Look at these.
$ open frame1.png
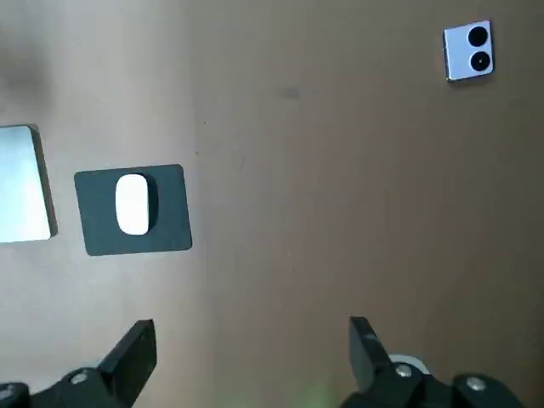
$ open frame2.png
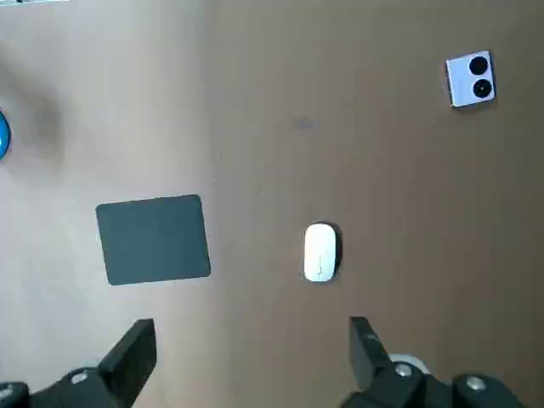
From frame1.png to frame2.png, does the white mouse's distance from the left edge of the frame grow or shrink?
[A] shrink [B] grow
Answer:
[B] grow
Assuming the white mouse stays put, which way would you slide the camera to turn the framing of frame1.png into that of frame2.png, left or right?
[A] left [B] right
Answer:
[A] left
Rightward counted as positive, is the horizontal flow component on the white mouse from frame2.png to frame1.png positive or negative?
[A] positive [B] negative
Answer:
[B] negative
